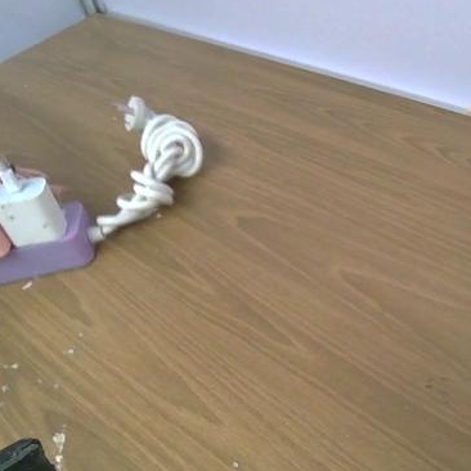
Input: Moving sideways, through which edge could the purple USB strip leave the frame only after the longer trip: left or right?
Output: right
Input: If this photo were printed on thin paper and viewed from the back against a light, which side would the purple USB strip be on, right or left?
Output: right
